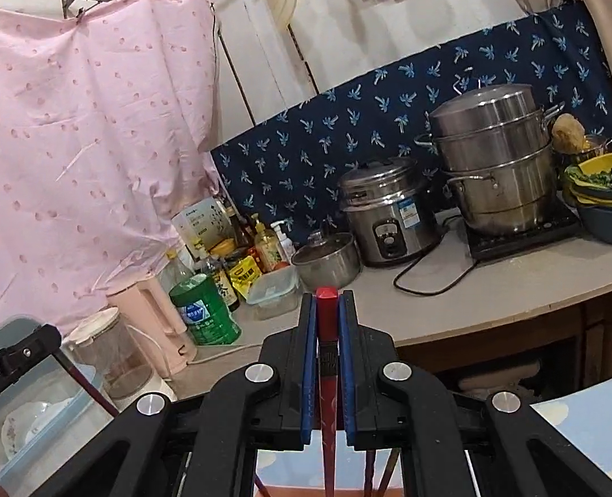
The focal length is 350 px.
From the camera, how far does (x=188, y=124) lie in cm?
114.4

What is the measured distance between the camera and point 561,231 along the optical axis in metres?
0.645

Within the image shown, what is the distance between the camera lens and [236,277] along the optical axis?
1.092 metres

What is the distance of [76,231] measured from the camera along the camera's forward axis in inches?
29.40

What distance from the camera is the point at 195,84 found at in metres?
1.152

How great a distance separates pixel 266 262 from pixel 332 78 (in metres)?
0.679

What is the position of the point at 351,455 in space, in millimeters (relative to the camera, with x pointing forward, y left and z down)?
(448, -61, 306)

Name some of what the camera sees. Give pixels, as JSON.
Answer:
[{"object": "red chopstick", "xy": [328, 437]}]

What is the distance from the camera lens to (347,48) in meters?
1.073

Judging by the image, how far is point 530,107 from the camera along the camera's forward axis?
596 millimetres

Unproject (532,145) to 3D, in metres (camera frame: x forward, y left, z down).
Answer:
(0.615, -0.484, -0.213)

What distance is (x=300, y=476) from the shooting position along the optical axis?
458 mm

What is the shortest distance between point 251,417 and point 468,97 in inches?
30.74

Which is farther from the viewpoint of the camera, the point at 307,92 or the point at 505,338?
the point at 307,92

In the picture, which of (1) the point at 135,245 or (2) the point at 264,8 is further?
(2) the point at 264,8

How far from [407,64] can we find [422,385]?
3.533ft

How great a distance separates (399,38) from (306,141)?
49.0 cm
